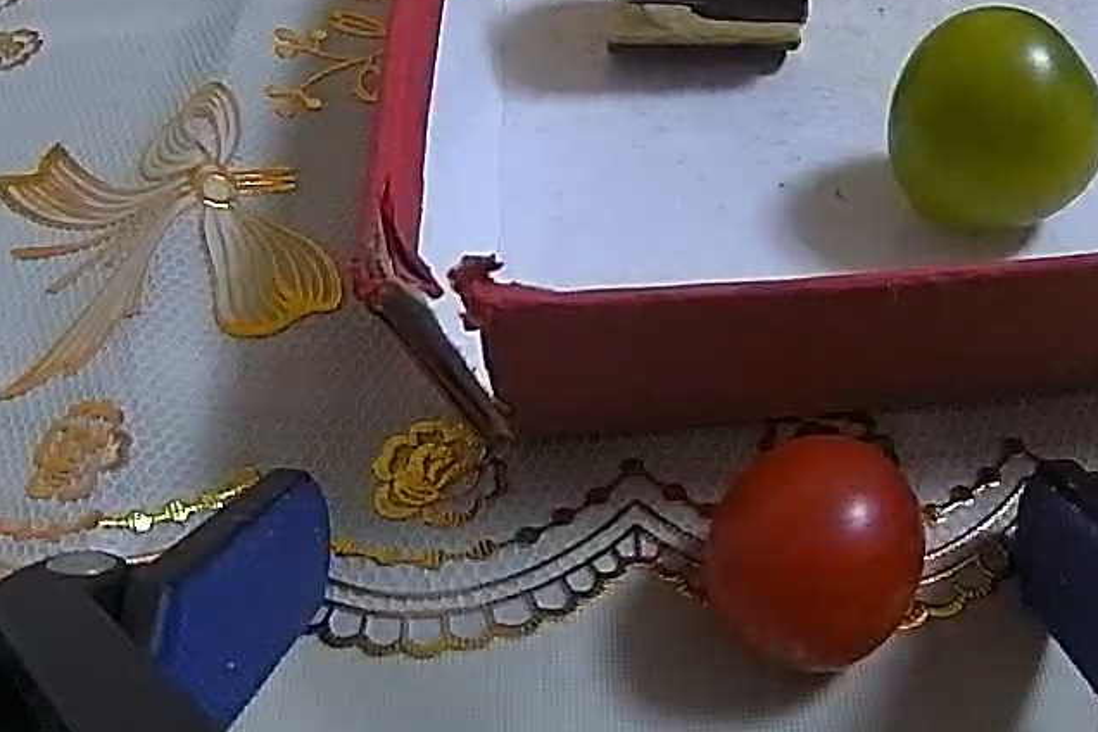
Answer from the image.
(1) Suppose the smooth green fruit at pixel (998, 114) is dragged straight away from the red tomato at pixel (817, 542). Which way does it move in the camera's view, right or left?
Solution: right
(2) If the red tomato at pixel (817, 542) were spun around to face directly toward the smooth green fruit at pixel (998, 114), which side of the picture would it be facing, left or right?
Solution: right
(3) If this image loads line by line from the top down, which of the smooth green fruit at pixel (998, 114) or the red tomato at pixel (817, 542) appears on screen first?
Solution: the smooth green fruit
